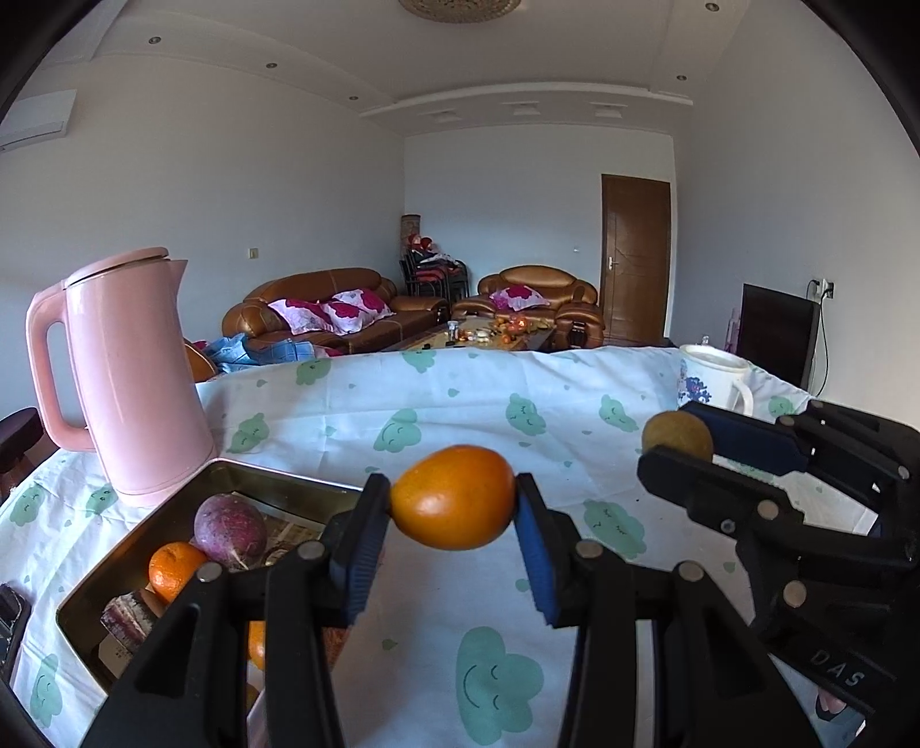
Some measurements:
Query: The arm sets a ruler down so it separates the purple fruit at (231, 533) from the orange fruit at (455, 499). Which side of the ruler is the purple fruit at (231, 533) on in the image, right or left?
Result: left
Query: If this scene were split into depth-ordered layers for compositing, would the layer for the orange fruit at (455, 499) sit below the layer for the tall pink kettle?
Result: no
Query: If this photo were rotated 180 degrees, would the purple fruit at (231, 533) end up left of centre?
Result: no
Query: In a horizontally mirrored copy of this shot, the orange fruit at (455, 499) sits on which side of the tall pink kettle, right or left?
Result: left
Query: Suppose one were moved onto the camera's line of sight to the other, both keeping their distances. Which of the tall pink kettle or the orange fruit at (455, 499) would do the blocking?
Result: the orange fruit
